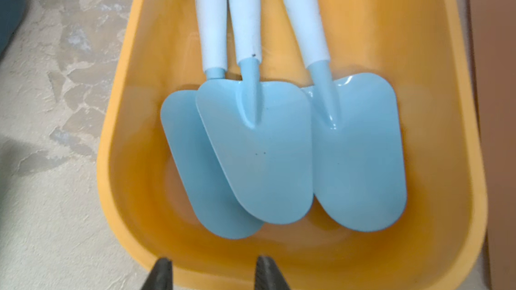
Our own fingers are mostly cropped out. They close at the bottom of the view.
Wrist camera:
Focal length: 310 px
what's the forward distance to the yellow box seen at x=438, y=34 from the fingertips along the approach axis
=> Something like 9.8cm.
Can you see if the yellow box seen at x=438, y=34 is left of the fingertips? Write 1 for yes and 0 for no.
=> 0
